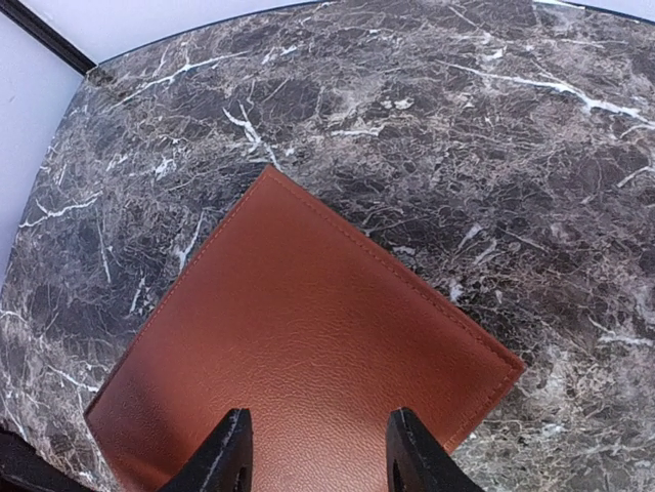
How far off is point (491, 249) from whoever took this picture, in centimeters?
22.5 cm
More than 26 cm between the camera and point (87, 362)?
yes
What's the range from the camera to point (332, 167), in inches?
11.3 in
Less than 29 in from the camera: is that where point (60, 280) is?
yes
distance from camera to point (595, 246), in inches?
7.8 in
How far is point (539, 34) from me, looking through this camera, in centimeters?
25.4 cm
